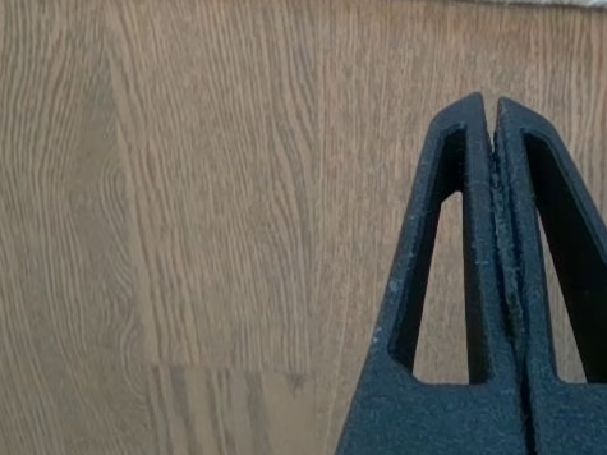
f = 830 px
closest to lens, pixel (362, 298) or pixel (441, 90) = pixel (441, 90)
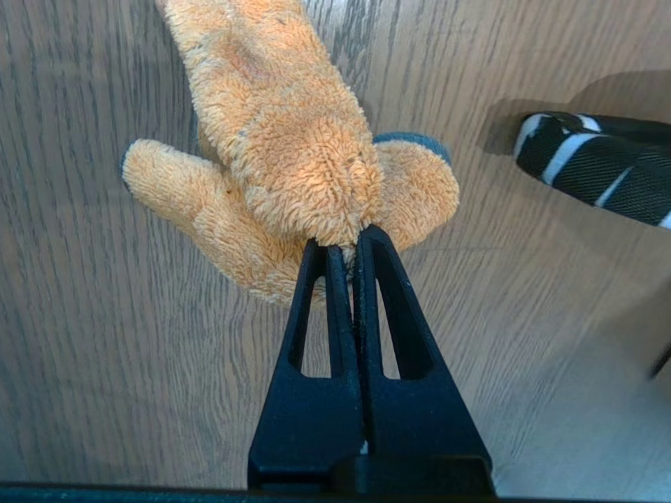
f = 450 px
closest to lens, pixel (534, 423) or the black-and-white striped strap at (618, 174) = black-and-white striped strap at (618, 174)
